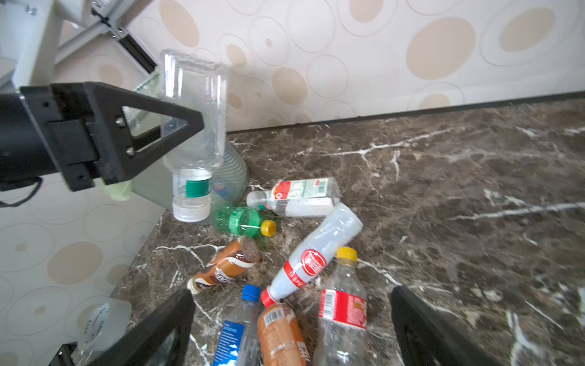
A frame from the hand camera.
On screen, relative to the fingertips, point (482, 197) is higher.
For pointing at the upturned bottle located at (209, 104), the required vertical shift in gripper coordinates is up.
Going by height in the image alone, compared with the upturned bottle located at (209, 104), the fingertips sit lower.
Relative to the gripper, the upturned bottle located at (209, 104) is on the left.
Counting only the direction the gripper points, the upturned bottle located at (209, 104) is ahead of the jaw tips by 14.4 centimeters.
